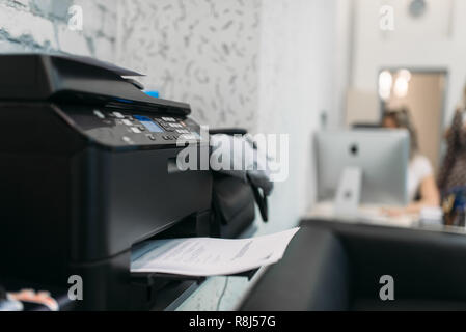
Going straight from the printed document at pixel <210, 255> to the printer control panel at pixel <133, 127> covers 8 inches.
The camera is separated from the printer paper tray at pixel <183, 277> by 28 inches.
